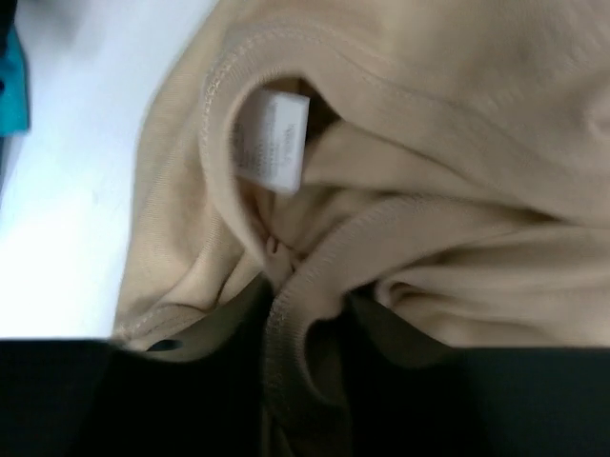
Say the depth of the surface at (158, 35). [millimetres] Just the number. 171
If I'm looking through this camera, how far away is the surface at (563, 184)? [millimetres] Just the number. 118
For this image, determine the depth of the surface at (335, 357). [millimetres] Just the number. 126
From the camera, how far is the surface at (479, 111)? [millimetres] Just the number. 122
